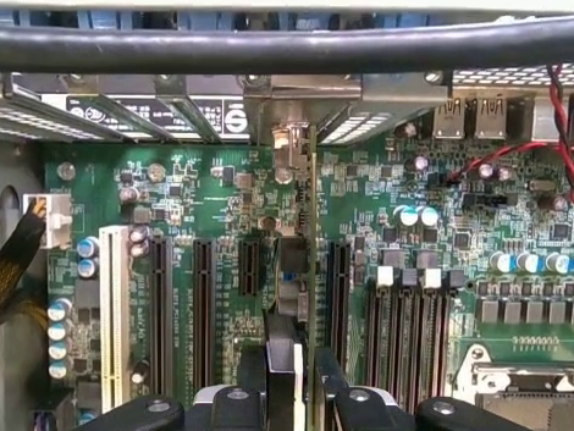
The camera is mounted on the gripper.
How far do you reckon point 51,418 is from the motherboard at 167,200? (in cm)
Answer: 10.9 centimeters
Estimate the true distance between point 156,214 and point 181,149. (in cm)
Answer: 3.2 centimeters
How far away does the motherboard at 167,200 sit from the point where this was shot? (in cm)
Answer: 22.0 centimeters
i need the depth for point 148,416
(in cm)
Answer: 9.6 centimeters
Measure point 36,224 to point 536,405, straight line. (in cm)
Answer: 23.6 centimeters
